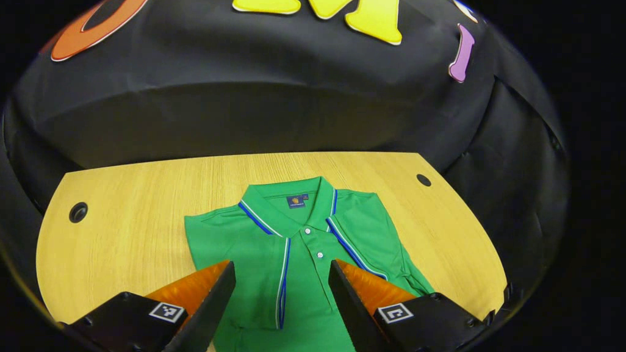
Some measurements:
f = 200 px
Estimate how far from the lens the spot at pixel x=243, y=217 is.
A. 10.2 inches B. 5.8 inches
A
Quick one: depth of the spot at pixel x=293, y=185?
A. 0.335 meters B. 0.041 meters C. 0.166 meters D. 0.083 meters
A
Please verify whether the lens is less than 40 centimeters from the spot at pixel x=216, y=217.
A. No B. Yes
B
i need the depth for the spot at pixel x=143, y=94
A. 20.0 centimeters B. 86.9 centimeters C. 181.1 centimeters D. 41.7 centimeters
A
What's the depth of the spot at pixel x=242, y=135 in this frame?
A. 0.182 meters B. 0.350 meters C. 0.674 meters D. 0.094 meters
B
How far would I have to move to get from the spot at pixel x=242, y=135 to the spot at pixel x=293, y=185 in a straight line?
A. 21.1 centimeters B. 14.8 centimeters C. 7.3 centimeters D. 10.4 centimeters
B
